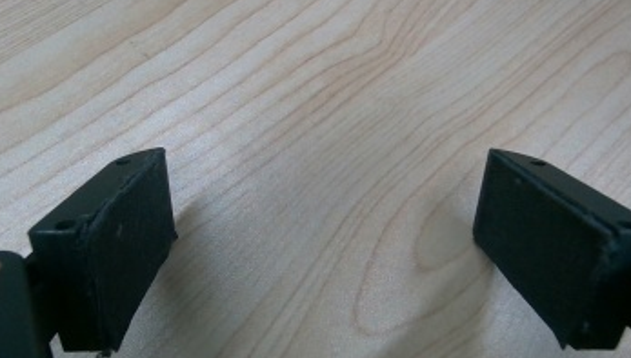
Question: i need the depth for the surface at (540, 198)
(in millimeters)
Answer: 74 mm

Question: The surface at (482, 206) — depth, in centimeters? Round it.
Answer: 9 cm

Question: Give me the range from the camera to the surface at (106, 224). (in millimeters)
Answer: 66 mm

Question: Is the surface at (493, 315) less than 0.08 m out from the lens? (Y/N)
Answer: N

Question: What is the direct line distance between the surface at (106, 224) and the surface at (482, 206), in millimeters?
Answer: 81 mm

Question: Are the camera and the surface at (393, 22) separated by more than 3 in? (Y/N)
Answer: Y

